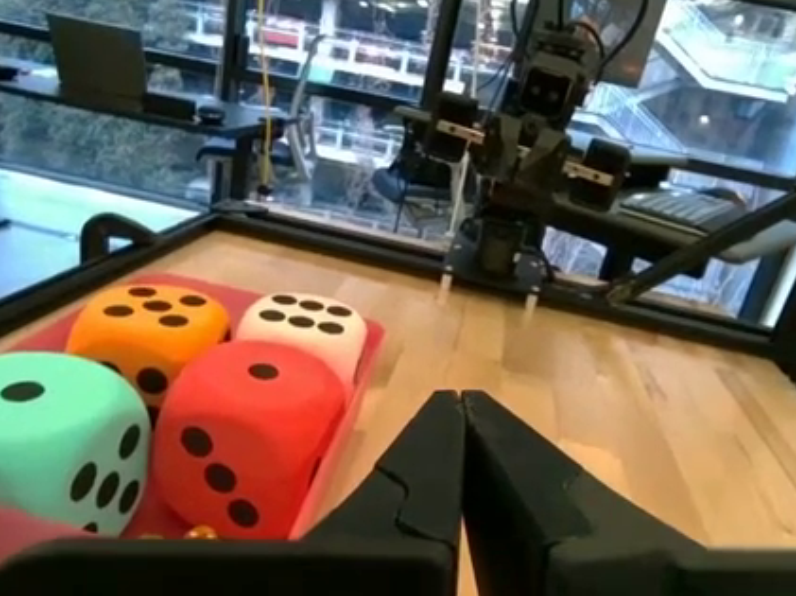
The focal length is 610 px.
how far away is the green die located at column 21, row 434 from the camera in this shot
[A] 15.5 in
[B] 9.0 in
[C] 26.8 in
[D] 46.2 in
B
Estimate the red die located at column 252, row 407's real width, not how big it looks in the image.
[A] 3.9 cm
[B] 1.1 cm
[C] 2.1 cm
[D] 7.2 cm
D
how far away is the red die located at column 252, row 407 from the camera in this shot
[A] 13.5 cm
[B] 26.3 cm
B
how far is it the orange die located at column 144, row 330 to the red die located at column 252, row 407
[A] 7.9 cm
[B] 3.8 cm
A
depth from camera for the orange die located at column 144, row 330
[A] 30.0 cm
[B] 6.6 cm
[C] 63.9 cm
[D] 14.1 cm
A
